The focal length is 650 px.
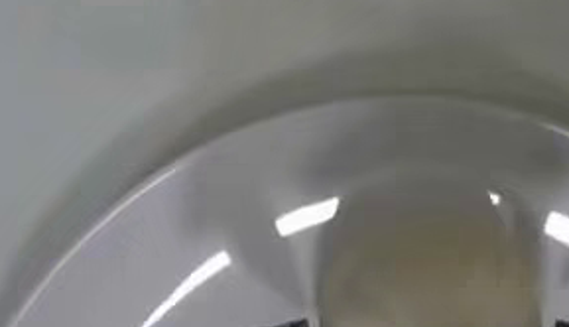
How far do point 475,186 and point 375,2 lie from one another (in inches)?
3.11

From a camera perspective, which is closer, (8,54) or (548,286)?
(548,286)

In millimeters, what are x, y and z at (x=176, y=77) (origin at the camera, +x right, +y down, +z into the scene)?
(-38, -31, 249)

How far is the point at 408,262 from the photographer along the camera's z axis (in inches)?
9.22

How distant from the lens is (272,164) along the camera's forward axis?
0.752 ft

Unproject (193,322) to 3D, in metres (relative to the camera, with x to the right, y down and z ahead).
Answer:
(-0.031, 0.057, 0.238)

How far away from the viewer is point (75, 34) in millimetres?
252

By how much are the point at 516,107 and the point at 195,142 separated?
12.2 centimetres

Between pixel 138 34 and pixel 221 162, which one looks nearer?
pixel 221 162

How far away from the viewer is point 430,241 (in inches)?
9.18

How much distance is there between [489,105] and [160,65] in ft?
0.397

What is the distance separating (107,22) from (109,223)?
2.97 inches

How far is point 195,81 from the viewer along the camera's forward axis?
0.815 ft

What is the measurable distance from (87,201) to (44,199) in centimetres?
1.5

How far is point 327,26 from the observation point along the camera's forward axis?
24.5cm

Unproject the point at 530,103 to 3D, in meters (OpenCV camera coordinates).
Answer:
(0.095, -0.024, 0.238)

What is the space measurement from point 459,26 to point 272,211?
0.327ft

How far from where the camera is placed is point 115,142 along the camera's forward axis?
250mm

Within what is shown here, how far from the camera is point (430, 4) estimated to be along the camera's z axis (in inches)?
9.54

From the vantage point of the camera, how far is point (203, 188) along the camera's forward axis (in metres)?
0.228
